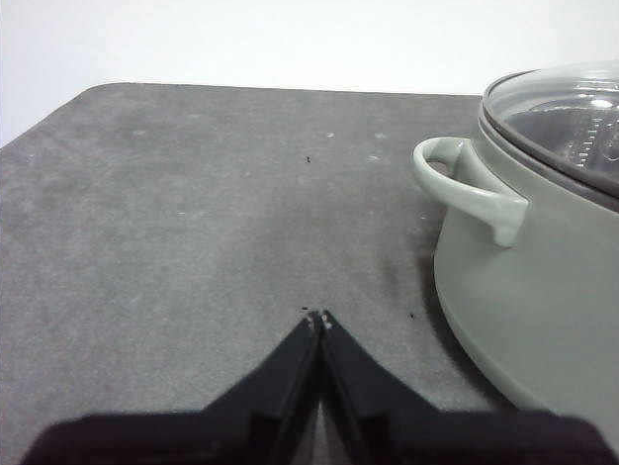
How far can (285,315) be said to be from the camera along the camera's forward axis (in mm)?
301

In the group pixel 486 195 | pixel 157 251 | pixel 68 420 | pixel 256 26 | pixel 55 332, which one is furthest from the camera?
pixel 256 26

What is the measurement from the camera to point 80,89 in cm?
75.1

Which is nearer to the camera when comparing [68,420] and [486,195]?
[486,195]

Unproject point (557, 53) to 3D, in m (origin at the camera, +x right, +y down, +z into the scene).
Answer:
(0.401, -0.289, 0.724)

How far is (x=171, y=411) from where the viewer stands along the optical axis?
0.239 metres

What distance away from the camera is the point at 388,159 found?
51.8cm

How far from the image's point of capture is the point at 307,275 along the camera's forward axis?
33.7cm

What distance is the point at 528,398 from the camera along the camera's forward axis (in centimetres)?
21.7

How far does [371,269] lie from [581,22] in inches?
24.54

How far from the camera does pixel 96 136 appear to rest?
0.553m

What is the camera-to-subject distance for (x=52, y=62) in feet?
2.377

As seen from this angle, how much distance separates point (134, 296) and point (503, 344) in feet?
0.772

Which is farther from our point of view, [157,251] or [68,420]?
[157,251]

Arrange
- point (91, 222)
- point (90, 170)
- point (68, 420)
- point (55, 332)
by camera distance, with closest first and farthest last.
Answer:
point (68, 420), point (55, 332), point (91, 222), point (90, 170)

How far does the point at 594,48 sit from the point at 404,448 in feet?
2.839

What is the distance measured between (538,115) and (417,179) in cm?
13.4

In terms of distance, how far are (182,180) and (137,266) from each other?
0.472 ft

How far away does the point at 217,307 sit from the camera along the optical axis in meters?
0.306

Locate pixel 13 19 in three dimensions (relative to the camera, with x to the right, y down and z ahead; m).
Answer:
(-0.449, -0.324, 0.690)

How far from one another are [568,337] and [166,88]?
2.273ft

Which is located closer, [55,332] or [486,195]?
[486,195]

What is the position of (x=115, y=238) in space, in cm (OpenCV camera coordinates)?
(-15.8, 0.5, 37.0)
